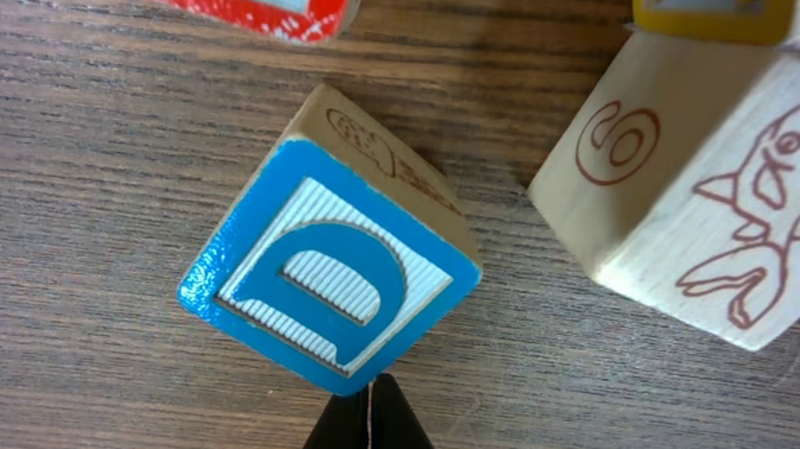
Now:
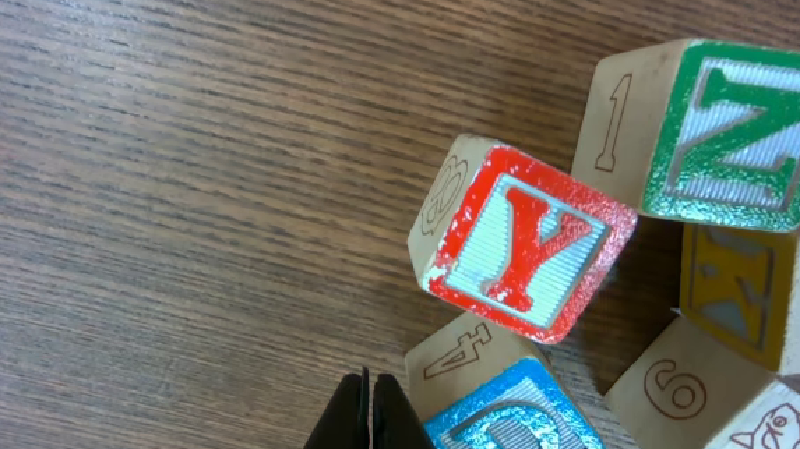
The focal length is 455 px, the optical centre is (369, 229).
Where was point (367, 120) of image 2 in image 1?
out of view
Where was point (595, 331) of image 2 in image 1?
[497, 83]
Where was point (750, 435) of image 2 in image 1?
[731, 179]
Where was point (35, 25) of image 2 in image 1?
out of view
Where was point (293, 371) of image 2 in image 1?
[85, 214]
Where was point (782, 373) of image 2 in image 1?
[799, 37]
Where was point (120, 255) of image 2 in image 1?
out of view
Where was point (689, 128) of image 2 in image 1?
out of view
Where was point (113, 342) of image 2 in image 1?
out of view
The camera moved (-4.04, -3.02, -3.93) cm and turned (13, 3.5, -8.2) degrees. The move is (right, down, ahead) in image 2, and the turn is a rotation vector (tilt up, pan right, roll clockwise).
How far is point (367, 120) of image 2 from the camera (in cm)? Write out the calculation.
Same point in image 1: out of view, so can't triangulate
Depth by eye ~ 10.5 cm
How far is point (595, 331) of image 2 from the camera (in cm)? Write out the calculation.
Same point in image 1: (497, 83)
Lens distortion: small
Corrected for the turn = (497, 83) rotated by (-13, -3.5, 8.2) degrees = (474, 208)
Disparity in y = 208 - 331 = -123 px
Pixels from centre = 208 - 229 = -21 px
Depth = (focal length * move down - pixels from centre * move ahead) / disparity = (455 * (-3.02) - (-21) * (-3.93)) / (-123) = (-1374.1 - 82.53) / (-123) = -1456.63 / (-123) = 11.8 cm
